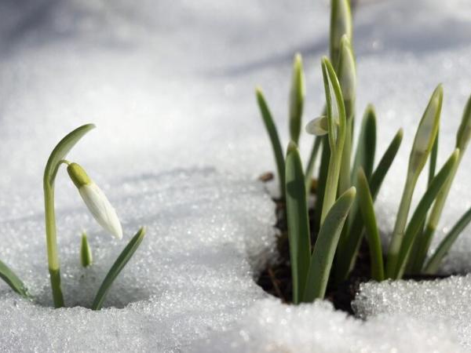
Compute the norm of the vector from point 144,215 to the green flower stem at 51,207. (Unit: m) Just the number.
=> 0.064
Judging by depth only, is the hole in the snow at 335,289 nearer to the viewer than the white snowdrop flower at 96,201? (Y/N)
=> N
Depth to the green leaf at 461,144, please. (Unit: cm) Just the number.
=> 30.9
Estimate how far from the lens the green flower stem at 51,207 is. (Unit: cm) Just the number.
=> 28.5
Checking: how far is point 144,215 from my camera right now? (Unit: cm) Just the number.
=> 34.6
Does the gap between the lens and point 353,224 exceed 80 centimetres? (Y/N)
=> N
